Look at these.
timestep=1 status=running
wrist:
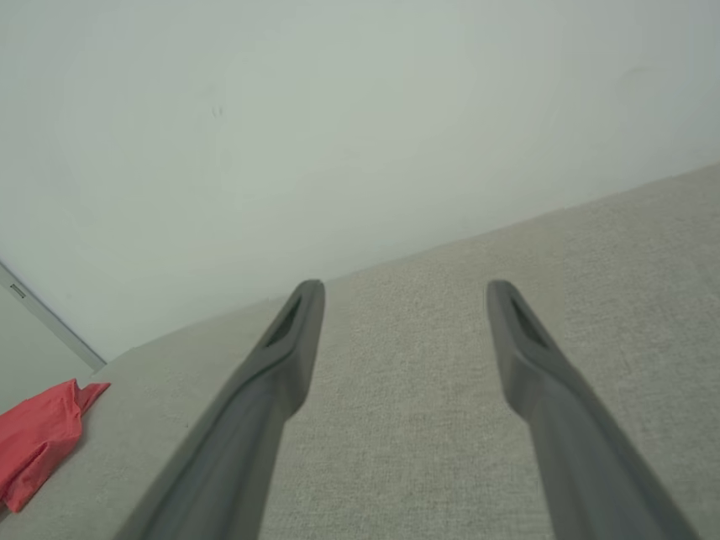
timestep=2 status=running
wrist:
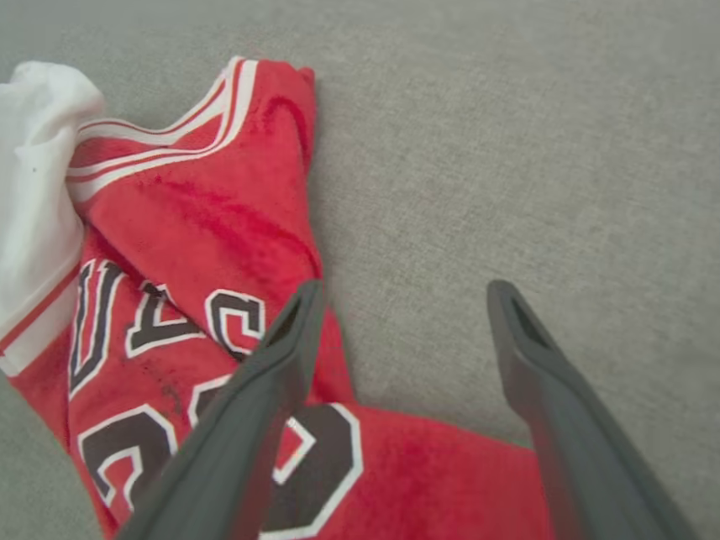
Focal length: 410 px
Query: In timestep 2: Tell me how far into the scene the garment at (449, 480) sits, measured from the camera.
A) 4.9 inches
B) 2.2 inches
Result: A
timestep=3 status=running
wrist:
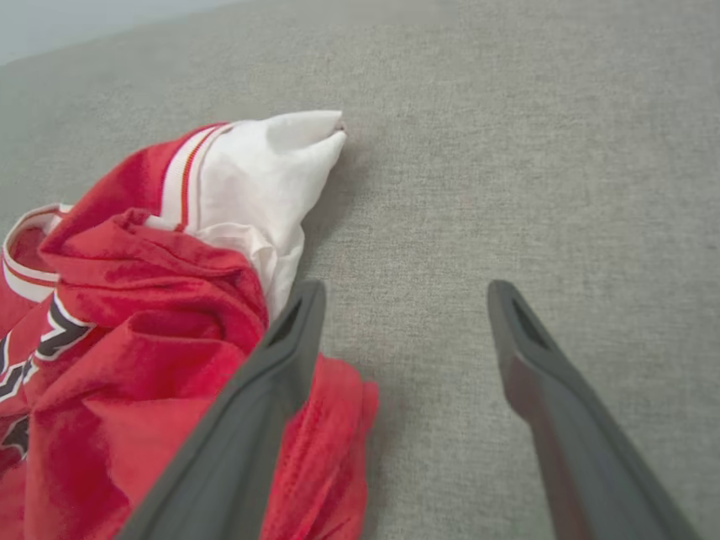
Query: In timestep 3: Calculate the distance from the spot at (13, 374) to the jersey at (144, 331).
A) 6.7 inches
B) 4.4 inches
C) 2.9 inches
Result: C
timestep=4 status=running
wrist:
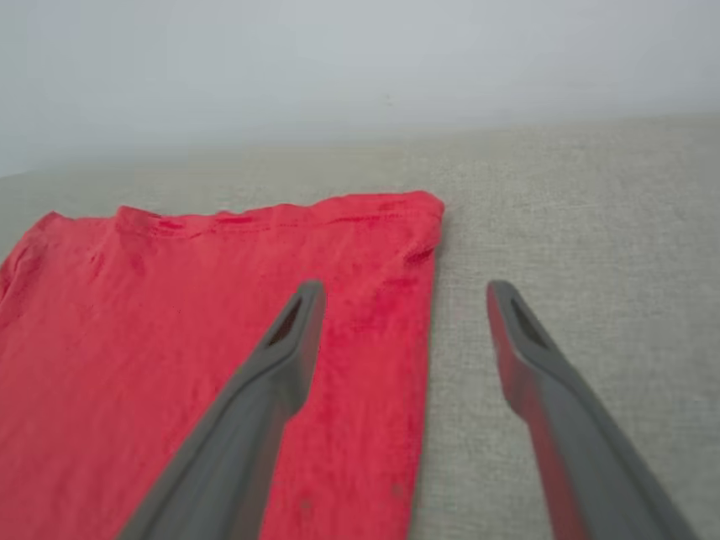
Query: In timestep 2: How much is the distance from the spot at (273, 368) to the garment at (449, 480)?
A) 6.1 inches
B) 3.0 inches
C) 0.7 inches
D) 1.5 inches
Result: B
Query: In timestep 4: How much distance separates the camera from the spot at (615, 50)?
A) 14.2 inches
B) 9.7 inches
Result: A
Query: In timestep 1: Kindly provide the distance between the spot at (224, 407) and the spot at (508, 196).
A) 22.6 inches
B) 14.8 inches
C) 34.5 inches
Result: A
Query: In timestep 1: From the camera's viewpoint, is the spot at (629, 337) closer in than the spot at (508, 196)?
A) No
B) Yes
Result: B
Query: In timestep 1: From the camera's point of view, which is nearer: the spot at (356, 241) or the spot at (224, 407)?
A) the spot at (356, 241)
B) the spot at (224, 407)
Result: B
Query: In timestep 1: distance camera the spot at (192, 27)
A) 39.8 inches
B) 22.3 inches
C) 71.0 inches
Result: B
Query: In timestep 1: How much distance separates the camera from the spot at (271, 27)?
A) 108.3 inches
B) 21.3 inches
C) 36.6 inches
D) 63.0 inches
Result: B
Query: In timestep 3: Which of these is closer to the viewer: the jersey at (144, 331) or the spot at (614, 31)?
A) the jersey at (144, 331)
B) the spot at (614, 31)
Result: A
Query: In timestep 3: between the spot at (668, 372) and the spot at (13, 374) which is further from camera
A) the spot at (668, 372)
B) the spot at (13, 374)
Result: B
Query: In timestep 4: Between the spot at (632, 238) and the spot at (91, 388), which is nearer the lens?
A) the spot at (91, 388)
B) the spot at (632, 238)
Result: B
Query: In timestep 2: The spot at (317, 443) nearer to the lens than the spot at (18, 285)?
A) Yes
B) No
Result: A
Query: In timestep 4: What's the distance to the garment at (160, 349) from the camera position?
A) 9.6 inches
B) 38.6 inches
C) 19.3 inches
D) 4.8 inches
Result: A
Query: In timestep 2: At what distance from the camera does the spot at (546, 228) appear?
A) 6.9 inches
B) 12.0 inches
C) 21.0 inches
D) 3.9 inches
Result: A
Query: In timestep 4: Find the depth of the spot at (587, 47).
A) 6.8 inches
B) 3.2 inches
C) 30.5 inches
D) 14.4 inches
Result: D
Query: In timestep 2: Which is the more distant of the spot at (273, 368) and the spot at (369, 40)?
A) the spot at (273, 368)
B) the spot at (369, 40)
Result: B
